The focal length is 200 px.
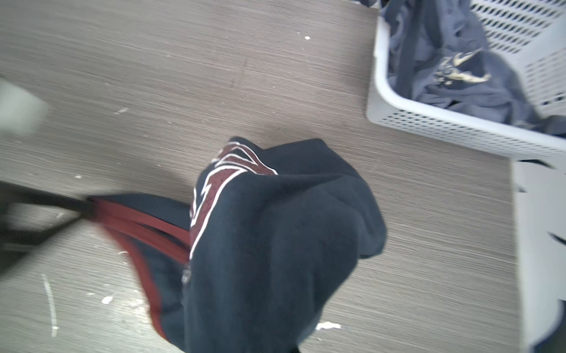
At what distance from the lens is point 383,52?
263mm

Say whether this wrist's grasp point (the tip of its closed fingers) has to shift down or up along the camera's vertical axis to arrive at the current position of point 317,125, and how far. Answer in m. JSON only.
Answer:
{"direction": "up", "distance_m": 0.132}

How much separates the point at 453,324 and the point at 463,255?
3.56 inches

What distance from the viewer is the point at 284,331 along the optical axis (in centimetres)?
6.3

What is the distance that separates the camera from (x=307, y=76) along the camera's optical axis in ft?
1.16

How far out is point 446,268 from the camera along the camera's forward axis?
0.951ft

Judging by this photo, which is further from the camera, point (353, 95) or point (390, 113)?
point (353, 95)

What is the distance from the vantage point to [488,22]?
0.34 meters

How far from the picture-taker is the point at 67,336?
26.5cm

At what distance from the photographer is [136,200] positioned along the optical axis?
11.10 inches

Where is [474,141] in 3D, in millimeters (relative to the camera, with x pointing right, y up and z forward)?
(308, 52, 306)

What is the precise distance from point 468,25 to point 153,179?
573mm

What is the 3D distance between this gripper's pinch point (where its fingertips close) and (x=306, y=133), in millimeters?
269

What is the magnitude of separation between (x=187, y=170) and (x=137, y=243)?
0.378 ft

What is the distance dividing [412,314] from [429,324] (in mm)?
24

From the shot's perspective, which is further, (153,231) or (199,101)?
(199,101)

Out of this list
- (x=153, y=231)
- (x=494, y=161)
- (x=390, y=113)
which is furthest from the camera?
(x=494, y=161)

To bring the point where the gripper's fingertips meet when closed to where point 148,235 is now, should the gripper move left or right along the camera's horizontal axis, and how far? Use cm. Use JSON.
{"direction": "left", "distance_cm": 16.5}

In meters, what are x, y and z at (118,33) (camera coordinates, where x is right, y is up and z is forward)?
(-0.287, 0.249, 0.366)

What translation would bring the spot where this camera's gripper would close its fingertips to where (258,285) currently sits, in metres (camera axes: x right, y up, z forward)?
(-0.009, -0.013, 0.030)

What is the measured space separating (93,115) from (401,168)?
51.5 centimetres

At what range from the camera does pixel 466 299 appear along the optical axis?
0.924ft

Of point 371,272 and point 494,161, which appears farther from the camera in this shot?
point 494,161

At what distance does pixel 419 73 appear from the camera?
0.900ft

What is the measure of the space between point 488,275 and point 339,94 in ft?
1.11

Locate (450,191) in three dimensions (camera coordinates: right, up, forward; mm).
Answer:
(279, -22, 313)

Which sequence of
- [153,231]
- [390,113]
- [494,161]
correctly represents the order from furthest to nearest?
[494,161] → [390,113] → [153,231]
